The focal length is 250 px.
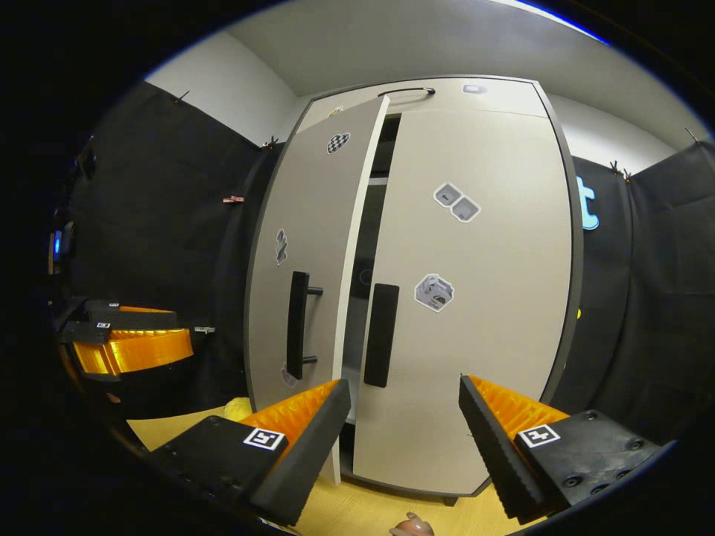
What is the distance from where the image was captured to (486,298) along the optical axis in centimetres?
22.3

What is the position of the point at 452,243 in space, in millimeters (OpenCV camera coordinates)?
(103, -31, 244)

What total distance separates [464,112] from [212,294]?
1.28m

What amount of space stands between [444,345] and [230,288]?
1125 mm

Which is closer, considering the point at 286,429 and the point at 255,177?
the point at 286,429

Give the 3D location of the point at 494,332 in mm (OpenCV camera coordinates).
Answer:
(145, 79, 215)

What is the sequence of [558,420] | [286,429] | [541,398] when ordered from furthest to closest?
[541,398], [286,429], [558,420]

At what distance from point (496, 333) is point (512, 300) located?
4.4 cm

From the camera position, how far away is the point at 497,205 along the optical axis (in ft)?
0.74

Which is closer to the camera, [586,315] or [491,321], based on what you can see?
[491,321]

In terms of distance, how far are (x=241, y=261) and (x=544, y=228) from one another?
1.19m

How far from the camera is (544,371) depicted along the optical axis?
7.18 inches

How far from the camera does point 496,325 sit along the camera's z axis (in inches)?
8.47

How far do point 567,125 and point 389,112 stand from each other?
1350 millimetres

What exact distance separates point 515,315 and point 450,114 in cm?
33.3

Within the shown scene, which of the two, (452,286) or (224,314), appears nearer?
(452,286)

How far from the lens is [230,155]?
0.95 m

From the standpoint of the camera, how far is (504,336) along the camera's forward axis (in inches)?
8.27

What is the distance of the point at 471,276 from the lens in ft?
0.76

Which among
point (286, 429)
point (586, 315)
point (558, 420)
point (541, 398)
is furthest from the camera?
point (586, 315)

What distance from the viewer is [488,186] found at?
23.2 cm

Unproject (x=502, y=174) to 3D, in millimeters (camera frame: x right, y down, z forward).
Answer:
(167, -131, 226)

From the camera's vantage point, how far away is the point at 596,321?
0.52m
